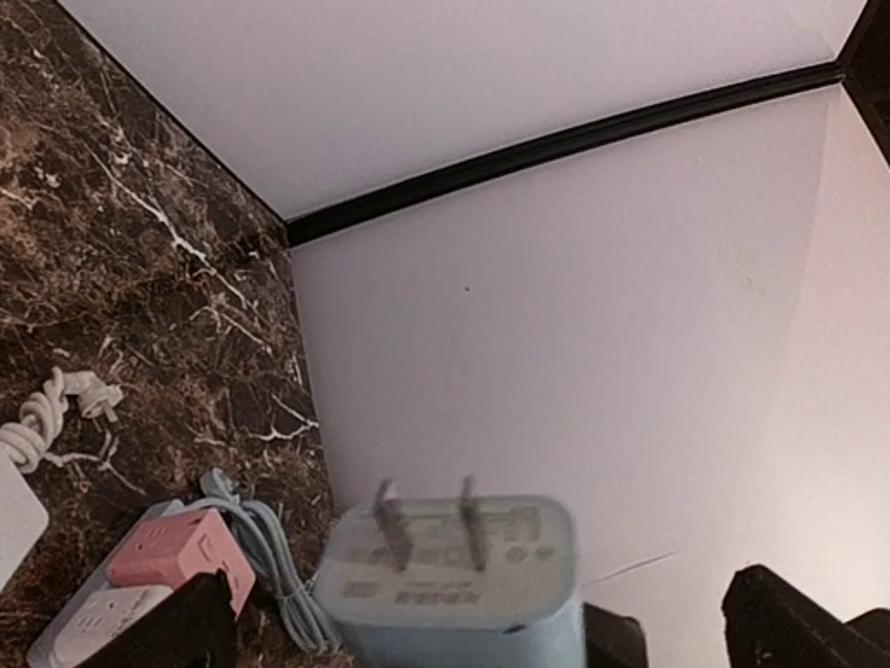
Operator: Locate a plug with one point.
Robot: (x=452, y=616)
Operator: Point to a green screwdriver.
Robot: No green screwdriver in view, so I can't say.
